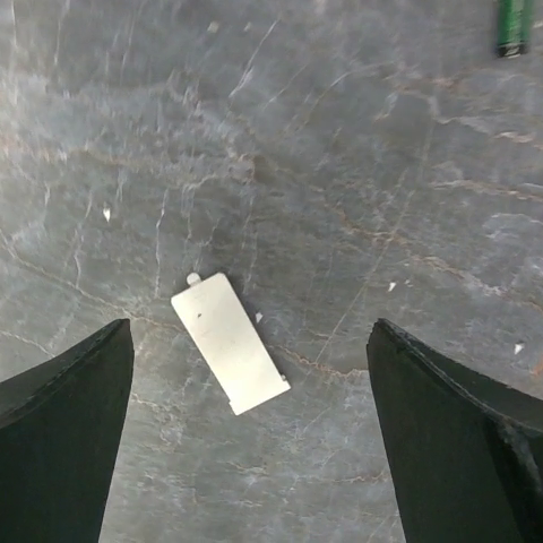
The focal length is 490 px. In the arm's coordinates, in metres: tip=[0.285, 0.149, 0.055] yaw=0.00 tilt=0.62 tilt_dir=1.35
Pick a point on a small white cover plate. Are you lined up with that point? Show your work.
Small white cover plate: at (229, 343)
Going straight down, the gripper lands at: (233, 282)
Offset right in the image: about -0.002 m
Offset up in the image: about -0.026 m
Image right, in the arm's axes = (cos(yaw), sin(yaw)) = (cos(0.00), sin(0.00)) = (1.000, 0.000)
Image up, in the arm's axes = (-sin(yaw), cos(yaw)) = (0.000, 1.000)
Move = offset right * image right + offset up * image up = -0.002 * (1.000, 0.000) + (-0.026) * (0.000, 1.000) = (-0.002, -0.026) m
Target = tip + move = (0.285, 0.149) + (-0.002, -0.026) = (0.283, 0.123) m
Distance to move = sqrt((-0.002)^2 + (-0.026)^2) = 0.026 m
Lined up (within 0.02 m)? 0.026 >= 0.02, so no
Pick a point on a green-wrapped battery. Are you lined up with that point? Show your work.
Green-wrapped battery: at (513, 26)
Going straight down, the gripper lands at: (233, 282)
Offset right in the image: about 0.103 m
Offset up in the image: about 0.093 m
Image right, in the arm's axes = (cos(yaw), sin(yaw)) = (cos(0.00), sin(0.00)) = (1.000, 0.000)
Image up, in the arm's axes = (-sin(yaw), cos(yaw)) = (0.000, 1.000)
Move = offset right * image right + offset up * image up = 0.103 * (1.000, 0.000) + 0.093 * (0.000, 1.000) = (0.103, 0.093) m
Target = tip + move = (0.285, 0.149) + (0.103, 0.093) = (0.388, 0.242) m
Distance to move = sqrt(0.103^2 + 0.093^2) = 0.139 m
Lined up (within 0.02 m)? 0.139 >= 0.02, so no
